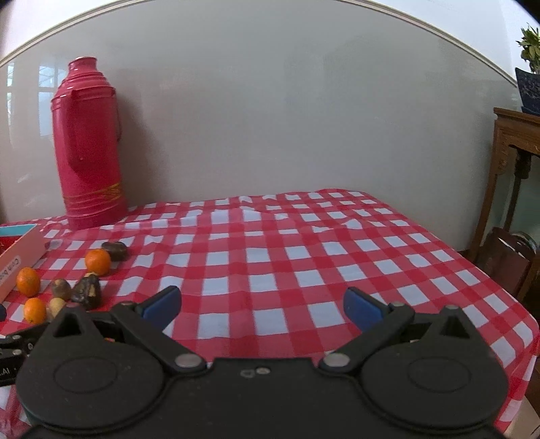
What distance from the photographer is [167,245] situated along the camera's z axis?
14.73 inches

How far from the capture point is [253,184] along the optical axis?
0.597m

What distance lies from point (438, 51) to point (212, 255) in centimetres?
87.1

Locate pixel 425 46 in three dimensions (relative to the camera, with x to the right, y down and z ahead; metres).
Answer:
(0.489, -0.551, 0.483)

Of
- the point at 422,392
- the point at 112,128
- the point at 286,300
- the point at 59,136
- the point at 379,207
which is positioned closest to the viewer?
the point at 422,392

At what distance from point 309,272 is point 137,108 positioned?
0.515m

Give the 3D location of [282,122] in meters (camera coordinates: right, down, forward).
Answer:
(0.046, -0.249, 0.549)

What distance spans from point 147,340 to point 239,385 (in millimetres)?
32

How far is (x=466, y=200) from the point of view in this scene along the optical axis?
0.717 meters

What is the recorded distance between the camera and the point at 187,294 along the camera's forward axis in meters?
0.268

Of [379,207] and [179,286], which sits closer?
[179,286]

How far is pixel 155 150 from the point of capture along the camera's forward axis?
1.740 feet

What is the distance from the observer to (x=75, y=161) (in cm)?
35.2

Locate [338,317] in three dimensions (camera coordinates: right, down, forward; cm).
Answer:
(7.4, 8.8, 23.2)

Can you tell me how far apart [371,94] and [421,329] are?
646mm

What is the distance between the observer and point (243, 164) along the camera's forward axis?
57.6 centimetres

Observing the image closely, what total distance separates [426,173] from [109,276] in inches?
32.82

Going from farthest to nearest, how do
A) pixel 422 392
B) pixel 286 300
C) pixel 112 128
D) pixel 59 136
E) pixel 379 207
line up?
pixel 379 207 > pixel 112 128 > pixel 59 136 > pixel 286 300 > pixel 422 392

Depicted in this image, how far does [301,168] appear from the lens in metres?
0.598

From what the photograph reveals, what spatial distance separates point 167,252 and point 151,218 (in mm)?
161

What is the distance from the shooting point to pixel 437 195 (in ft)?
2.254

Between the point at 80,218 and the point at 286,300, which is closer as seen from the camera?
the point at 286,300

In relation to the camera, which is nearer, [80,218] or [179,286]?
[179,286]
